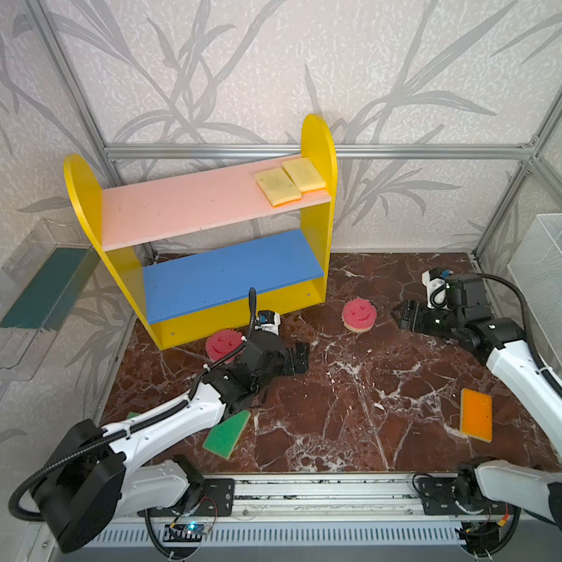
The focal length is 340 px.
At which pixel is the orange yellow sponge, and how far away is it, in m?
(476, 411), 0.865 m
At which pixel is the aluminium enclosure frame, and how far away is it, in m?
(163, 151), 0.954 m
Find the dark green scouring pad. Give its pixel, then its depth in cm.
(50, 295), 64.6 cm
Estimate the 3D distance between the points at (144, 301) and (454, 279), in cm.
77.4
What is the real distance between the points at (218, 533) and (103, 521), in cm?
36.0
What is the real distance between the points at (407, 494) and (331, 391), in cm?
28.0
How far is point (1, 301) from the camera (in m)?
0.658
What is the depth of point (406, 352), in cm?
98.8
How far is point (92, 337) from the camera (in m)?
0.945
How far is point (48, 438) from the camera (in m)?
0.782
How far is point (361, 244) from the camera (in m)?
1.265
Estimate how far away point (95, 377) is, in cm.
95.6
